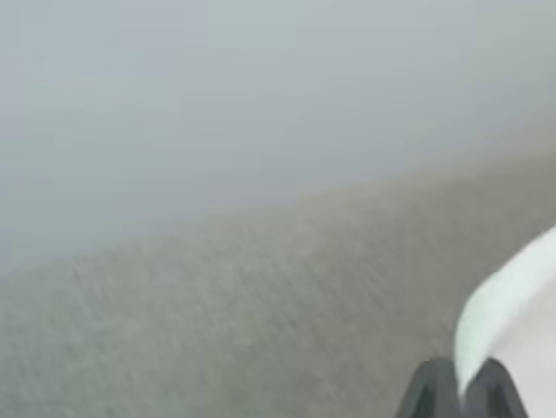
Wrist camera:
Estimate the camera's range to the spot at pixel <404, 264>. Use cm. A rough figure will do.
24 cm

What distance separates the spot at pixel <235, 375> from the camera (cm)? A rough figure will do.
21 cm

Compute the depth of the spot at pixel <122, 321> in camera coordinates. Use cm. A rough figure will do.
22 cm

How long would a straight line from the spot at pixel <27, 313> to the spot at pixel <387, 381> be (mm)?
109 mm

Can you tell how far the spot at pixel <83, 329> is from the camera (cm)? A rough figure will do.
22 cm

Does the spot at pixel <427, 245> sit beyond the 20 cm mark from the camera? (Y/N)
Y

